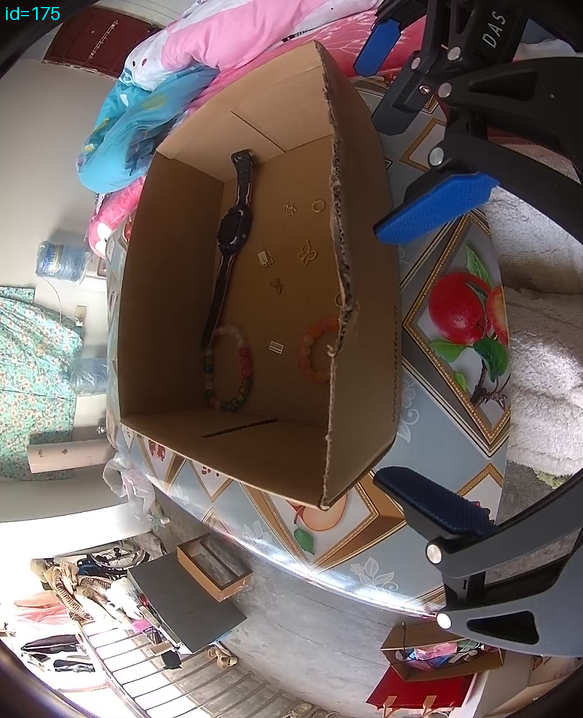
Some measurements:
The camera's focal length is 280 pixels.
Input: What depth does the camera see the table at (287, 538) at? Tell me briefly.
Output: I'd say 239 mm.
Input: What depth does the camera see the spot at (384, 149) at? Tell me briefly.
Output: 193 mm, roughly.
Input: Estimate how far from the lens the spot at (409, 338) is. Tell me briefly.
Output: It's 189 mm away.
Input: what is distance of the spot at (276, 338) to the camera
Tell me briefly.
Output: About 252 mm.
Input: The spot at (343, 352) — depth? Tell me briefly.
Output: 98 mm or so.
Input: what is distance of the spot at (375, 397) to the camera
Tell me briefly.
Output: About 135 mm from the camera.
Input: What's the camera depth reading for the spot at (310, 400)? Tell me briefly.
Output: I'd estimate 232 mm.
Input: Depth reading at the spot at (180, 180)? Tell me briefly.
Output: It's about 251 mm away.
